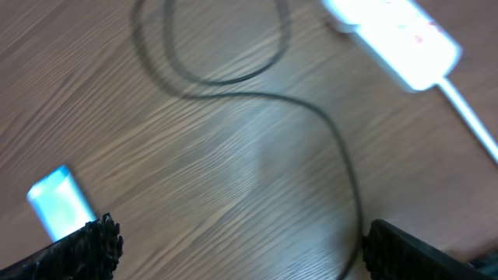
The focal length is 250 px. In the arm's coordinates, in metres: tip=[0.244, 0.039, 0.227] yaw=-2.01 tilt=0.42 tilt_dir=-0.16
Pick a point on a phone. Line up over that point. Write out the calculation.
Phone: pixel (56, 198)
Where the gripper would land: (269, 161)
Error right in the image: about -0.314 m
Error up in the image: about -0.061 m
Image right, in the arm's axes = (cos(yaw), sin(yaw)) = (cos(-2.01), sin(-2.01)) = (-0.425, -0.905)
Image up, in the arm's axes = (-sin(yaw), cos(yaw)) = (0.905, -0.425)
Move = error right * image right + error up * image up = -0.314 * (-0.425, -0.905) + (-0.061) * (0.905, -0.425) = (0.078, 0.310) m
Goal = tip + move = (0.244, 0.039) + (0.078, 0.310) = (0.322, 0.349) m
Distance to move = sqrt(0.078^2 + 0.310^2) = 0.320 m
Lined up before the move (within 0.02 m)? 0.320 >= 0.02, so no
